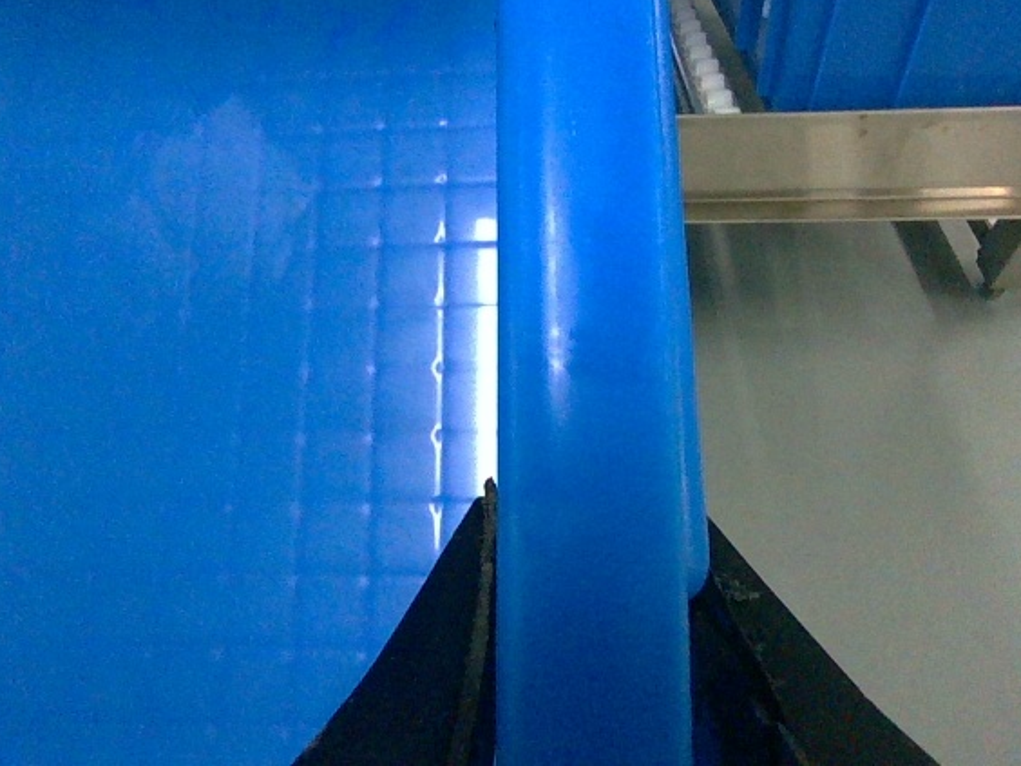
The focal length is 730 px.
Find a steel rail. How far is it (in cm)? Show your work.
Position in the image: (873, 162)
Opposite edges: (875, 111), (876, 220)
Size in the image = √((876 − 875)² + (220 − 111)²) = 109 px
True size ≈ 9.6 cm
Depth = focal length × true size / size in the image = 730 × 9.6 / 109 = 64.3 cm
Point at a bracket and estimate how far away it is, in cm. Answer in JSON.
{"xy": [987, 252], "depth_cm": 92.3}
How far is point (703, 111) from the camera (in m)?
0.632
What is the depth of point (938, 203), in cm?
64.1
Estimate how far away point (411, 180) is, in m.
0.246
